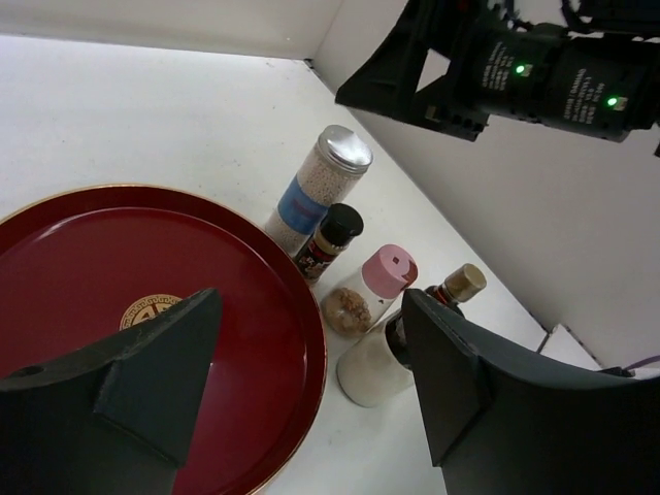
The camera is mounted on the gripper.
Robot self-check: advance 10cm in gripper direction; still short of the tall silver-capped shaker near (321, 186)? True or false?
True.
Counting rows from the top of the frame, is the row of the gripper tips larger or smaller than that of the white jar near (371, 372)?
The row number is smaller for the gripper tips.
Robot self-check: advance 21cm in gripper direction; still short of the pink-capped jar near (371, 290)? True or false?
False.
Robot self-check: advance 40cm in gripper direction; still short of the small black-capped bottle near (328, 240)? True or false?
False.
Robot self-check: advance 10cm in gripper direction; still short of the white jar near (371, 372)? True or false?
False.
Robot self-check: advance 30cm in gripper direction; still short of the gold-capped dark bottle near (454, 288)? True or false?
False.
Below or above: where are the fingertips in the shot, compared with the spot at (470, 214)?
The fingertips appear below the spot at (470, 214) in the shot.
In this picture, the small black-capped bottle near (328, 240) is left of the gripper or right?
The small black-capped bottle near (328, 240)? right.
